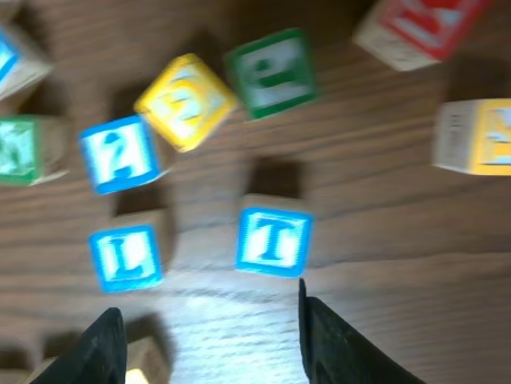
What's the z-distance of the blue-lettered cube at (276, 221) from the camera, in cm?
The depth of the blue-lettered cube at (276, 221) is 16.1 cm.
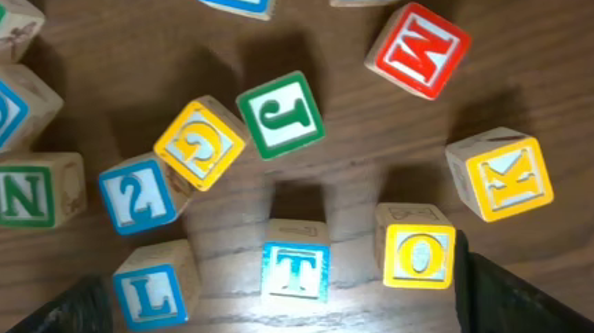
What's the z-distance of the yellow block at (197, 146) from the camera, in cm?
The depth of the yellow block at (197, 146) is 19.4 cm.
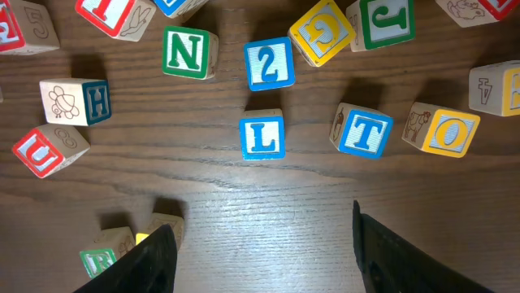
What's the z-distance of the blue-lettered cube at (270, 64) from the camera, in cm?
The depth of the blue-lettered cube at (270, 64) is 16.6 cm.
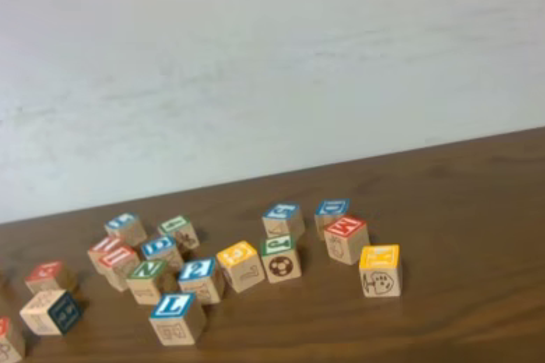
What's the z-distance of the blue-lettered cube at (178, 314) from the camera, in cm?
The depth of the blue-lettered cube at (178, 314) is 35.0 cm.
